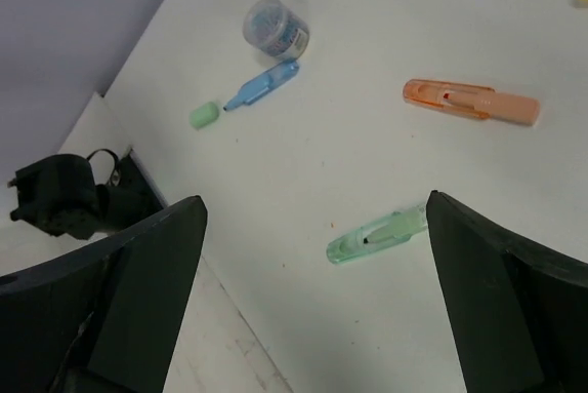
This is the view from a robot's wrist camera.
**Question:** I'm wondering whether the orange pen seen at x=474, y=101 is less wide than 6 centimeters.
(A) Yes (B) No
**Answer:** A

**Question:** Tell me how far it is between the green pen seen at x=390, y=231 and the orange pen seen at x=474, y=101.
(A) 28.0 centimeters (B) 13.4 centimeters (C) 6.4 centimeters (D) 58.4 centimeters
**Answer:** B

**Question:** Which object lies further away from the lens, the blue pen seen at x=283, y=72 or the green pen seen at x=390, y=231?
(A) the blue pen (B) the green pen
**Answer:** A

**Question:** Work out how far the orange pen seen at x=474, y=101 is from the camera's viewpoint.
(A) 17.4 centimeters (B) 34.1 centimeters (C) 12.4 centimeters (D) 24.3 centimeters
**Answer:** B

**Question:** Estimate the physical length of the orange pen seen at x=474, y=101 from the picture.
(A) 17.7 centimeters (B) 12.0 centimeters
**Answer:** B

